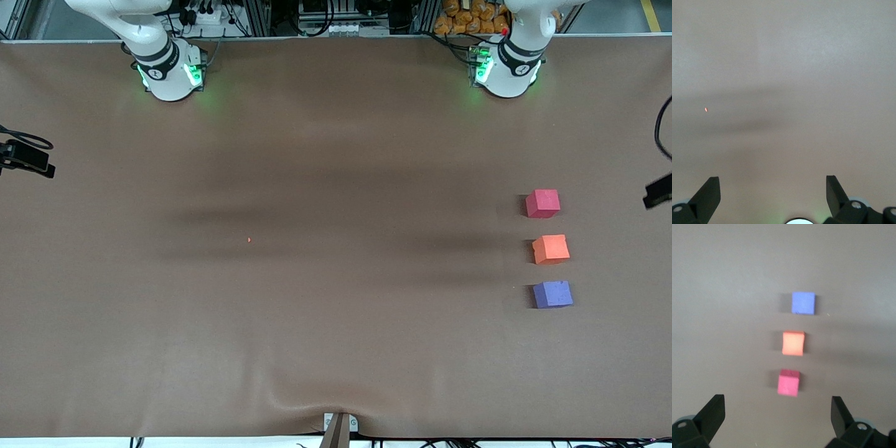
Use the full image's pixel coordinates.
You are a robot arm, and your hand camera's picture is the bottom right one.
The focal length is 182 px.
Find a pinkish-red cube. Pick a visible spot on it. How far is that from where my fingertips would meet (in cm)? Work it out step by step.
Where the fingertips would meet: pixel (778, 406), depth ≈ 16.4 cm
Pinkish-red cube: pixel (789, 383), depth ≈ 55.0 cm
Forward = object depth - fingertip depth = 55.0 - 16.4 = 38.6 cm
Right of the fingertips ≈ 0.9 cm
Down from the fingertips ≈ 7.6 cm
Straight-line distance = √(forward² + right² + down²) = √(38.6² + 0.9² + 7.6²) = 39.4 cm
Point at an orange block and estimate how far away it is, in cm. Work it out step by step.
Pixel: (794, 343)
Edge pixels: (782, 342), (804, 343)
Apparent size = √((804 - 782)² + (343 - 342)²) = 22 px
Actual size ≈ 6.3 cm
Distance = focal length × actual size / apparent size = 182 × 6.3 / 22 = 52.1 cm
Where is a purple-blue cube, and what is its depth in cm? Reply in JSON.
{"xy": [803, 303], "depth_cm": 50.4}
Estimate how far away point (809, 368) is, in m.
0.598
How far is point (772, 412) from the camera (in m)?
0.634
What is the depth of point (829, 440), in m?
0.639
